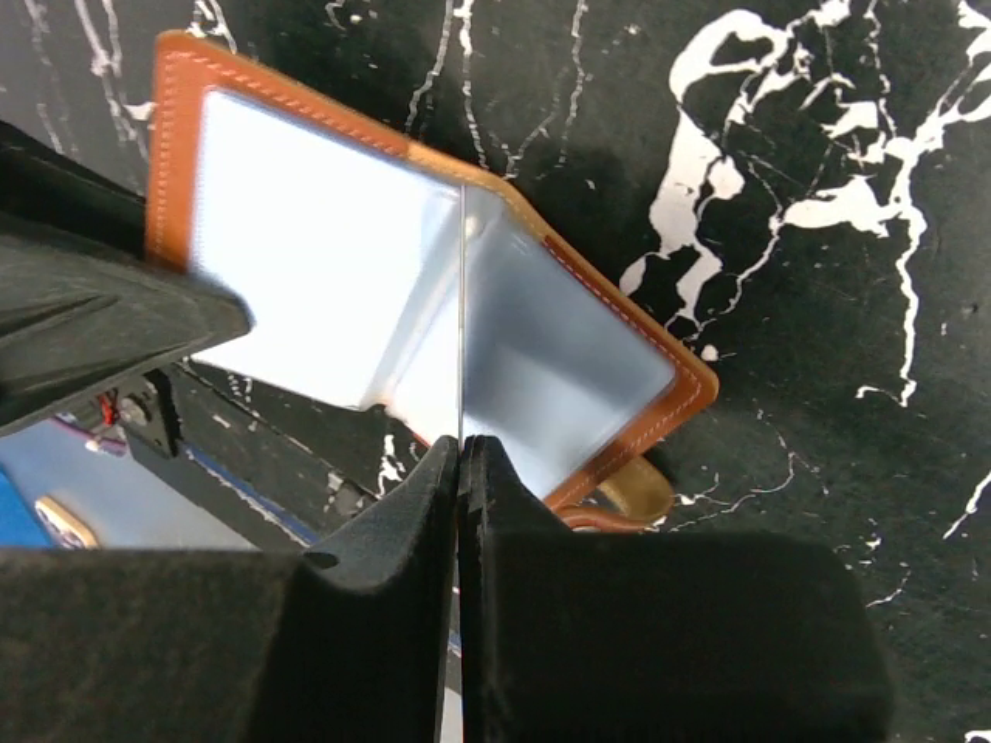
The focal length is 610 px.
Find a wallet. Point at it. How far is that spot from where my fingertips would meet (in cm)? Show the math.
Where the fingertips would meet: pixel (463, 446), depth ≈ 14.9 cm
Wallet: pixel (459, 316), depth ≈ 16.1 cm
Forward = object depth - fingertip depth = 16.1 - 14.9 = 1.2 cm
Right of the fingertips ≈ -0.2 cm
Down from the fingertips ≈ -3.3 cm
Total distance = √(forward² + right² + down²) = √(1.2² + (-0.2)² + (-3.3)²) = 3.5 cm
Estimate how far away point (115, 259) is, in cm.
16.0
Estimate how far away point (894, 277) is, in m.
0.123
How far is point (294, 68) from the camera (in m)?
0.172
